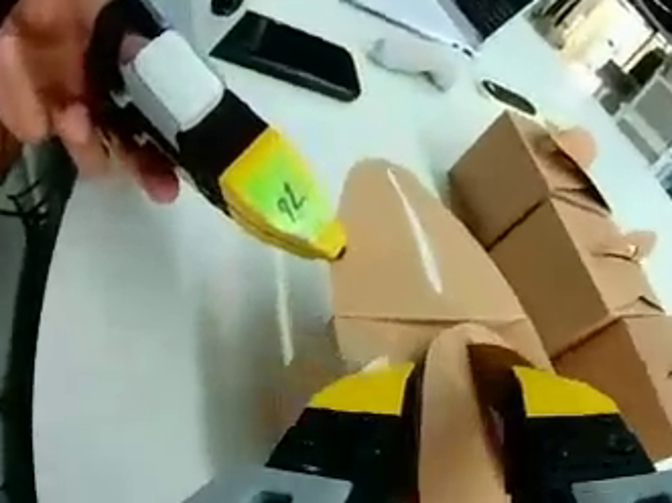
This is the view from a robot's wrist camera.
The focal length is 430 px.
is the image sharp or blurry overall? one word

Blurry.

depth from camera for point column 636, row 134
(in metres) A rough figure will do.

2.13

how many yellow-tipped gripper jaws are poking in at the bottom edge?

Two yellow-tipped jaws are visible at the bottom edge.

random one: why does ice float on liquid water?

Ice is less dense than liquid water because its molecules spread out into an open crystal structure when it freezes.

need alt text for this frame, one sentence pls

A wrist-camera view of brown cardboard boxes on a white surface, with a hand holding a yellow-and-black tool nearby.

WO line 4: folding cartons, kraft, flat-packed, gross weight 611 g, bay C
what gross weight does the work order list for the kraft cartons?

611 g

